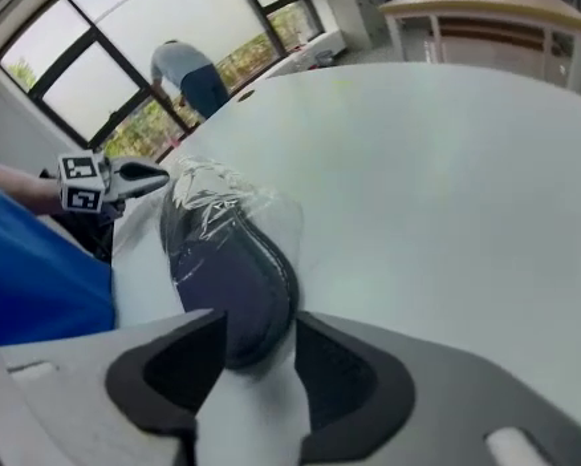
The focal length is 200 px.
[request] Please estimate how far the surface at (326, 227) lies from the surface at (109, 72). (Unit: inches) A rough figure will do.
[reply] 100 in
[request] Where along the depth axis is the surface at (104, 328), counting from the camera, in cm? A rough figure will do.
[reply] 20 cm
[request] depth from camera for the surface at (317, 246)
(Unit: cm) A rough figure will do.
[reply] 18 cm
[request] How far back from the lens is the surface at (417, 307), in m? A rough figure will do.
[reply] 0.12 m
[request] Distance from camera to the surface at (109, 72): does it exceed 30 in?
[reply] Yes
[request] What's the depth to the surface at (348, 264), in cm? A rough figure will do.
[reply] 16 cm
